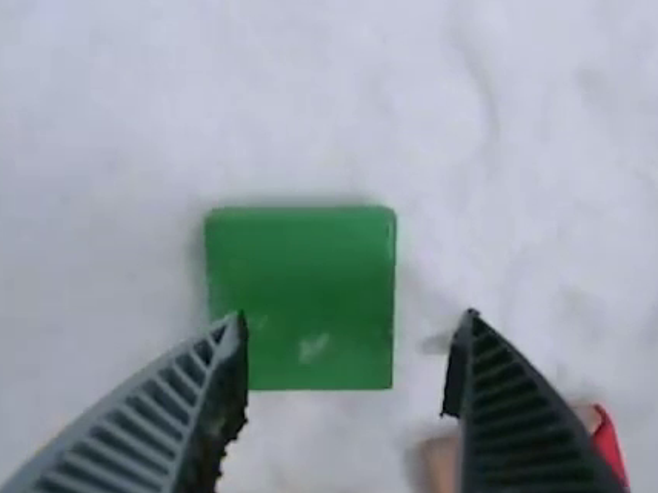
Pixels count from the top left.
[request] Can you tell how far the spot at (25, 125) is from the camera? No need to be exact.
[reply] 133 millimeters
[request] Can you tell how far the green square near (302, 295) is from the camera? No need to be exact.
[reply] 135 millimeters
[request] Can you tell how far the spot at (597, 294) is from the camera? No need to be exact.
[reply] 144 millimeters
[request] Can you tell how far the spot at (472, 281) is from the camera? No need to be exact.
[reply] 143 millimeters
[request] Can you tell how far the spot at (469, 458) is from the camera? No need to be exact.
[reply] 95 millimeters
